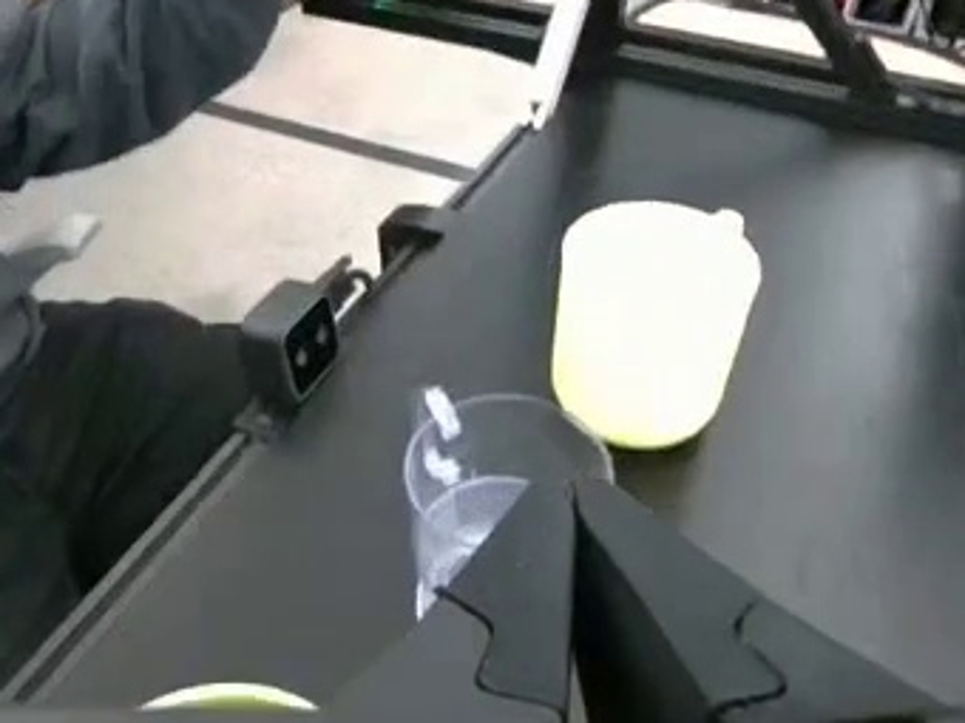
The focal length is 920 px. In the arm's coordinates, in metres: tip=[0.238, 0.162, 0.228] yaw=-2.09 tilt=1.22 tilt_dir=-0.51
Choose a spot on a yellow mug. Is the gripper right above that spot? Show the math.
Yellow mug: at (657, 318)
Going straight down, the gripper lands: below the picture
Gap right in the picture ≈ 0.064 m
Gap up in the picture ≈ 0.229 m
Picture right, in the arm's axes = (cos(yaw), sin(yaw)) = (cos(-2.09), sin(-2.09)) = (-0.496, -0.868)
Picture up, in the arm's axes = (-sin(yaw), cos(yaw)) = (0.868, -0.496)
Move = gap right × picture right + gap up × picture up = 0.064 × (-0.496, -0.868) + 0.229 × (0.868, -0.496) = (0.167, -0.169) m
Target = tip + move = (0.238, 0.162) + (0.167, -0.169) = (0.405, -0.007) m
Length of the move = √(0.167² + (-0.169)²) = 0.238 m
Lined up (within 0.02 m)? 0.238 ≥ 0.02, so no
